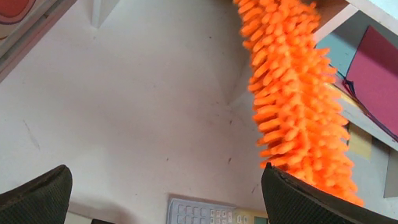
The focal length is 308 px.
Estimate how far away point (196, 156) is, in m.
0.45
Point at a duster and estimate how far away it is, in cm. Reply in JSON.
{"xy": [295, 80], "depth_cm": 29.0}
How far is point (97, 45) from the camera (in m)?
0.46
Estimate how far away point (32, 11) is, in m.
0.49
